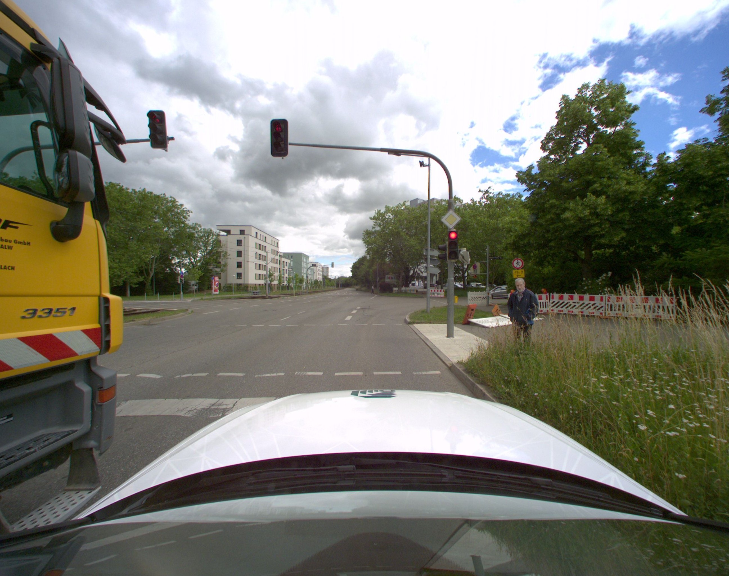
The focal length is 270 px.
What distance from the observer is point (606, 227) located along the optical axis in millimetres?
12160

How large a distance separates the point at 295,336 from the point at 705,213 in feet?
58.6

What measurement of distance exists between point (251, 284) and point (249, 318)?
65141mm

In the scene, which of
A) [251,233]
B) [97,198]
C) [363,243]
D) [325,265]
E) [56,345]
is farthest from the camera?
[251,233]

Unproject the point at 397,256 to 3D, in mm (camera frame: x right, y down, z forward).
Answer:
(4651, -4837, 45191)

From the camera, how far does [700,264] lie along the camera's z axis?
494 inches

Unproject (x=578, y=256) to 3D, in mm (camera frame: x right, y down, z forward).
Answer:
(14794, -2061, 19342)

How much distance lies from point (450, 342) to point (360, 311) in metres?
9.43

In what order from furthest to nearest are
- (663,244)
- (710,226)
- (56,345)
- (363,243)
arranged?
(363,243)
(663,244)
(710,226)
(56,345)

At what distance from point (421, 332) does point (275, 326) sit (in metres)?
5.77

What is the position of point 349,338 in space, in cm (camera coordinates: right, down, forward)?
(-61, 154, 819)

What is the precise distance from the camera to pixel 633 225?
12.3 metres

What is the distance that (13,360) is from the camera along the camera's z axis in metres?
1.26

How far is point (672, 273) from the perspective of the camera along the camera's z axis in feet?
38.4

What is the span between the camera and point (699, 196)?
10734mm

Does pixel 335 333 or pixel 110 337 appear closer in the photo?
pixel 110 337

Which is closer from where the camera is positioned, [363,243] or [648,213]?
[648,213]

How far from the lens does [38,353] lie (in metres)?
1.32

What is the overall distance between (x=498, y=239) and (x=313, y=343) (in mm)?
30475

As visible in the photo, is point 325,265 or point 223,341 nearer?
point 223,341

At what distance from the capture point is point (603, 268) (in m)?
15.8

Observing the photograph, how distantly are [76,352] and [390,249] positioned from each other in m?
42.5

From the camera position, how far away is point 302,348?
691 centimetres
